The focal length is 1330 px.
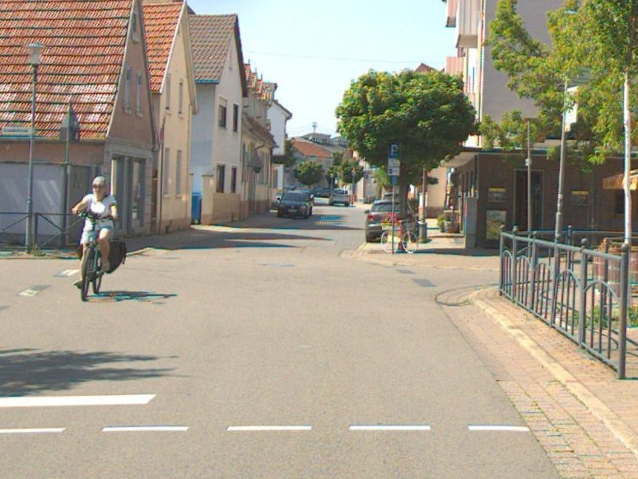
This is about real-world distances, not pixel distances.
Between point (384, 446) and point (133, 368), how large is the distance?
15.5ft

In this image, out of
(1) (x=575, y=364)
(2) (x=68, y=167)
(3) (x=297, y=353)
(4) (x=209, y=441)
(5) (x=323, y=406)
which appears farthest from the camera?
(2) (x=68, y=167)

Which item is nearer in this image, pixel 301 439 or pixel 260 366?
pixel 301 439

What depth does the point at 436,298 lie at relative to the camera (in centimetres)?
2085

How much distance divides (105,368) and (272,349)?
1.80 meters

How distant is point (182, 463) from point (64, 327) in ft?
29.1

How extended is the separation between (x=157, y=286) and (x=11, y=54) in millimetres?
20652

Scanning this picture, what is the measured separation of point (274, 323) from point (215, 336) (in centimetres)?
158

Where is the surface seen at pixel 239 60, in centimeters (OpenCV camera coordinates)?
(-382, -816, 6390)

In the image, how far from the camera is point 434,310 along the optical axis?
59.6 ft

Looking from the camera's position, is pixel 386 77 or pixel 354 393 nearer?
pixel 354 393

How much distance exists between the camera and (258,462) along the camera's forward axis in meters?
7.38

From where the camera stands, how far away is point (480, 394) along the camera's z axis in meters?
9.79

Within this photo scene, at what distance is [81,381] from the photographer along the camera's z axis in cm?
1105

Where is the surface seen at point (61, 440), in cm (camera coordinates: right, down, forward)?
(-153, 114, 813)

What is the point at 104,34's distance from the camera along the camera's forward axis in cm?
4011

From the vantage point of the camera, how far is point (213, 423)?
8.59 meters

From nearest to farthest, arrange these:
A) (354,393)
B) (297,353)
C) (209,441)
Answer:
(209,441) → (354,393) → (297,353)

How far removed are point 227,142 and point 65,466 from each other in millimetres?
54481

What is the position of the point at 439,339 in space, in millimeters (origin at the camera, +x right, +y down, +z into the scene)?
(1264, 1000, 13975)

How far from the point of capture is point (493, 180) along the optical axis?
4011 centimetres

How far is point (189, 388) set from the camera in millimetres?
10239

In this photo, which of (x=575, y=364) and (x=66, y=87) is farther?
(x=66, y=87)
